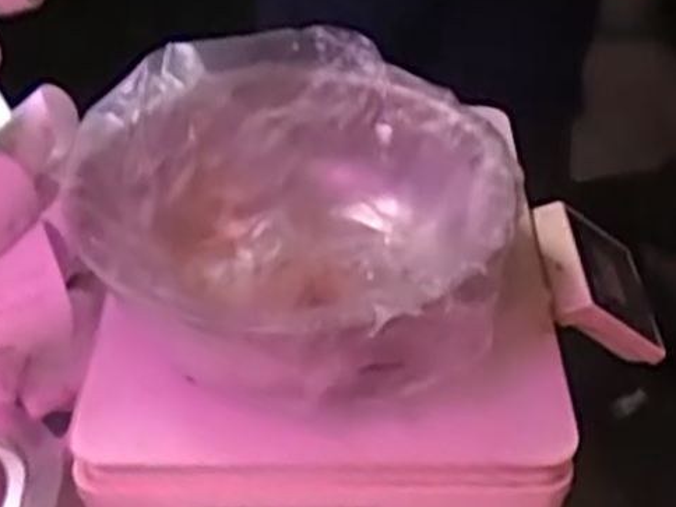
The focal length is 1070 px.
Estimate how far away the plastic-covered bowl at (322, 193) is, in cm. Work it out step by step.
Endpoints: (62, 204), (525, 204)
Actual span ≈ 25.9 cm
Apparent span = 525 − 62 = 463 px
Depth = focal length × actual span / apparent span = 1070 × 25.9 / 463 = 59.9 cm
